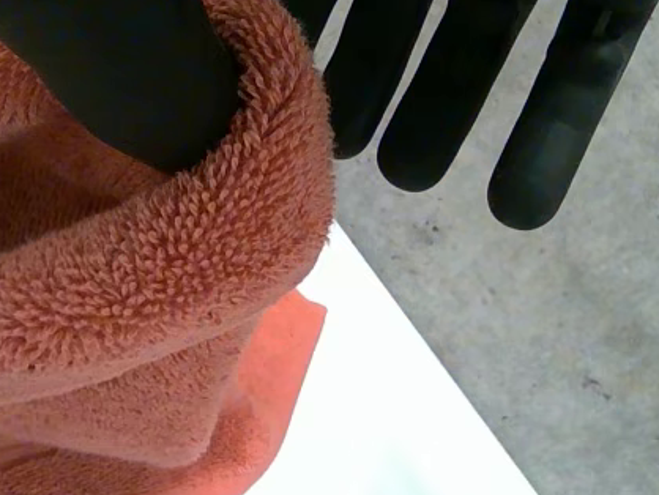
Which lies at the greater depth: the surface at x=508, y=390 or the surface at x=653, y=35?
The surface at x=508, y=390
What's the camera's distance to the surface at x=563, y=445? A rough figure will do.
23 inches
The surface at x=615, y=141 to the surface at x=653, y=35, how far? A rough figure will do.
4 inches
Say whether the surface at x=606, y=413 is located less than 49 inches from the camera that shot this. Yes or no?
Yes
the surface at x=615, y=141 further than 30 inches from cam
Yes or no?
No
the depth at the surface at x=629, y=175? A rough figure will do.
21 inches
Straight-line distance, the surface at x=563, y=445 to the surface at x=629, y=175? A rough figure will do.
10 inches
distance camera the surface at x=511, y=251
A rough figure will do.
23 inches
